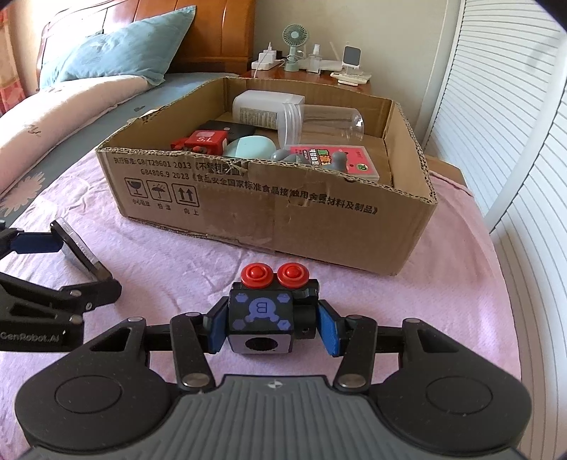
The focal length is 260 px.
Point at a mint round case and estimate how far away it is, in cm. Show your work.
Position in the image: (247, 147)
Edge pixels: (226, 146), (276, 147)
Apparent size = √((276 - 226)² + (147 - 146)²) = 50 px
True size ≈ 4.7 cm
Distance from the camera = focal length × true size / apparent size = 260 × 4.7 / 50 = 24.4 cm
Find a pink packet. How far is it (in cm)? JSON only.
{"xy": [357, 159], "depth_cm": 24.5}
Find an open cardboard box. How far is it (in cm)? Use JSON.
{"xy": [269, 219], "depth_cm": 17.4}
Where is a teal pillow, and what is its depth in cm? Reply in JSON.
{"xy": [117, 59], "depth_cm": 69.0}
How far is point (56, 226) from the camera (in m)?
0.156
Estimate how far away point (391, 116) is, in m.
0.298
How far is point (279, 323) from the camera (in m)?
0.117
